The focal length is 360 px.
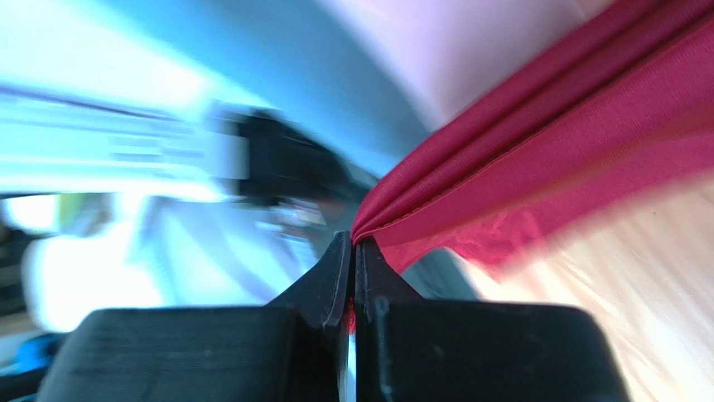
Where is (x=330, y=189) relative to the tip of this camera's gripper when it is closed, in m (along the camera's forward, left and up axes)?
(0.236, 0.023, 0.028)

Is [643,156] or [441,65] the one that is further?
[441,65]

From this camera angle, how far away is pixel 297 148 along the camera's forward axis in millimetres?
326

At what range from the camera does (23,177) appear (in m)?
0.205

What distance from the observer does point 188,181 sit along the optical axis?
10.34 inches

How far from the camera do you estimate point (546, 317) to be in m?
0.033

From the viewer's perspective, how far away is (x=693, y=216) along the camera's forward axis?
0.794 feet

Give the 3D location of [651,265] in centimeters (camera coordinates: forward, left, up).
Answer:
(25.4, -21.4, -4.7)

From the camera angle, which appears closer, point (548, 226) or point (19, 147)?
point (19, 147)

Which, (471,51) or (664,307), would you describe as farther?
(471,51)

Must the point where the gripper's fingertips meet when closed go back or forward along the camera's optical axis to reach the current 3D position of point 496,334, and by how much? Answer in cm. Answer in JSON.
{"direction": "back", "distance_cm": 11.7}

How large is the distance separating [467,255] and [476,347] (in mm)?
317

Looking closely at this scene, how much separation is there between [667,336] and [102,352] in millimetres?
335

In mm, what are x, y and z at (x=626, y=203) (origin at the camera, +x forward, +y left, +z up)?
(264, -203, -3)

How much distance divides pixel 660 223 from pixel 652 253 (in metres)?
0.023

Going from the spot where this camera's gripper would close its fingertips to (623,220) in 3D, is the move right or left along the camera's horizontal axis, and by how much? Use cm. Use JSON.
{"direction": "right", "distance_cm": 20.2}

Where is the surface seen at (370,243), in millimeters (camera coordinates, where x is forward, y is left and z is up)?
(131, -6, -16)

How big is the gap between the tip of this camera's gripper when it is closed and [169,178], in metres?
0.170

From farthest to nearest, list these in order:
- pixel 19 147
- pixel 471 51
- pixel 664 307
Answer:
pixel 471 51 → pixel 664 307 → pixel 19 147

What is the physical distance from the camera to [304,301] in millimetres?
81

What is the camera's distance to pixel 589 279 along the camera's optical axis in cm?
27.7

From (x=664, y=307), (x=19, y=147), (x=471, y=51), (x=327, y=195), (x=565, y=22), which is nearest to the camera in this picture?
(x=19, y=147)

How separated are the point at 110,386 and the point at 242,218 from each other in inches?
20.22

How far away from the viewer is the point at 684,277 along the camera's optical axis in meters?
0.244

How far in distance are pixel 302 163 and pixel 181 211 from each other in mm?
388

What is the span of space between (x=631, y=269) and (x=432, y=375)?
0.307 metres

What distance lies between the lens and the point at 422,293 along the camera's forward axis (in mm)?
361
